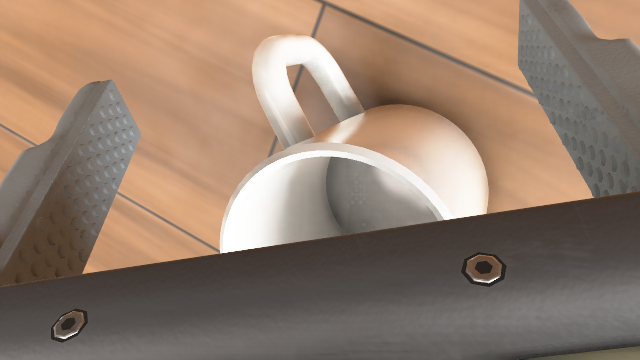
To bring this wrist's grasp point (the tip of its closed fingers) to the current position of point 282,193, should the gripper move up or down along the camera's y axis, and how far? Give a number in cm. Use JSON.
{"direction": "down", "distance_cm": 3.5}

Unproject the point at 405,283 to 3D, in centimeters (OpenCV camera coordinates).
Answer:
(1.0, 1.2, 6.1)

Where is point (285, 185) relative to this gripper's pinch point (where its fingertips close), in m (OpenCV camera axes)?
(-0.011, 0.032, 0.051)

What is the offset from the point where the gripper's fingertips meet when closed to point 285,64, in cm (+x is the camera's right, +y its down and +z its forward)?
(-0.9, -0.7, 2.2)

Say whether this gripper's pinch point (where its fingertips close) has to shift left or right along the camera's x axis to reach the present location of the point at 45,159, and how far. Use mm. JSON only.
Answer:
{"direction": "left", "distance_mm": 61}

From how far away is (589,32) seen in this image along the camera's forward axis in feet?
0.383

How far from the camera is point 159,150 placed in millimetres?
285

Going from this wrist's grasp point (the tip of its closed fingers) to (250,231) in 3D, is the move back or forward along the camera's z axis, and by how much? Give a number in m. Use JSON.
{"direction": "forward", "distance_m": 0.035}

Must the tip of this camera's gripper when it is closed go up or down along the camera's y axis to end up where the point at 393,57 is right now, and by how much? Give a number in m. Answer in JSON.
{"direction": "up", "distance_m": 0.022}

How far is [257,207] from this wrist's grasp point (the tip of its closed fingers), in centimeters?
5.6

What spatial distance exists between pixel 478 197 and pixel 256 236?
3.09 inches

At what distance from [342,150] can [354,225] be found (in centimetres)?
10.5

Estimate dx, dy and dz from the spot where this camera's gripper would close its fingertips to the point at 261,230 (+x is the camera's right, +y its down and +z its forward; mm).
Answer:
(-19, 48, 43)

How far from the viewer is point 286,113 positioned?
0.165 meters

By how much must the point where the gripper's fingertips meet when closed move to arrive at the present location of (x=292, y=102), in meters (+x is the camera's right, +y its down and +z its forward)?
(-0.007, 0.006, 0.016)

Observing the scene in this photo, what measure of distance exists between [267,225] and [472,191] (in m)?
0.073

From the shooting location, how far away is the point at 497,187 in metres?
0.227

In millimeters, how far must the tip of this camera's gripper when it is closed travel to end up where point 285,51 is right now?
29

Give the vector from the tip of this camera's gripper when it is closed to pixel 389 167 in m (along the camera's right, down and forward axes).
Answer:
(0.021, 0.027, -0.005)

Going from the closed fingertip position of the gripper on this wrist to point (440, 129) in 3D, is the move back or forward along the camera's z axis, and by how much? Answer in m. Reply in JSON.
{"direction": "forward", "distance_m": 0.051}
